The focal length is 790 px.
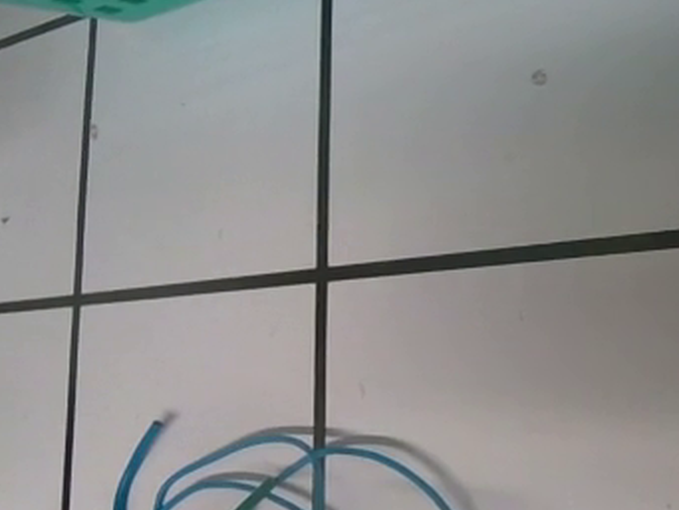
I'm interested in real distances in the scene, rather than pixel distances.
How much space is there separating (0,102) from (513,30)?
0.207 meters

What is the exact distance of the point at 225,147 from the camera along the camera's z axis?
0.780 ft

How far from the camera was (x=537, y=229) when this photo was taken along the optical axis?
17.4 centimetres

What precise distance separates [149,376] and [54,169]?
88mm

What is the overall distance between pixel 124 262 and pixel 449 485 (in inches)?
5.18

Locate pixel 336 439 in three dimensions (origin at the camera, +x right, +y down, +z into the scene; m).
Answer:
(-0.001, 0.047, 0.198)

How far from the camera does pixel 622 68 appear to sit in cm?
16.8

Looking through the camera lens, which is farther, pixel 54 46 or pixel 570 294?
pixel 54 46

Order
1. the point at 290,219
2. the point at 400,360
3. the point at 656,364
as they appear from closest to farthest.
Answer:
1. the point at 656,364
2. the point at 400,360
3. the point at 290,219

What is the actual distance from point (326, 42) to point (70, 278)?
0.387 feet

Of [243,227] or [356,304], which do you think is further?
[243,227]

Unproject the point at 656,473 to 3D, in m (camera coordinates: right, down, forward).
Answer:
(0.064, 0.044, 0.149)

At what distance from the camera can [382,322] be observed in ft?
0.642

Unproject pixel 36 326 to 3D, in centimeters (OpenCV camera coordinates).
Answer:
(-10.0, 2.4, 27.8)

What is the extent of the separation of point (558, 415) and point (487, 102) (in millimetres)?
76

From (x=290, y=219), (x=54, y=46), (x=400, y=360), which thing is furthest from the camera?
(x=54, y=46)

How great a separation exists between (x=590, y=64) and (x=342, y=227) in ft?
0.244

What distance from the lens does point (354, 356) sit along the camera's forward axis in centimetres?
19.9

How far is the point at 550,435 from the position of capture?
164mm

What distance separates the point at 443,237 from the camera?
18.9 cm

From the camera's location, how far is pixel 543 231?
173mm

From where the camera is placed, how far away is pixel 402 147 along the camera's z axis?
200 millimetres

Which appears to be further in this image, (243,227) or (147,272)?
(147,272)
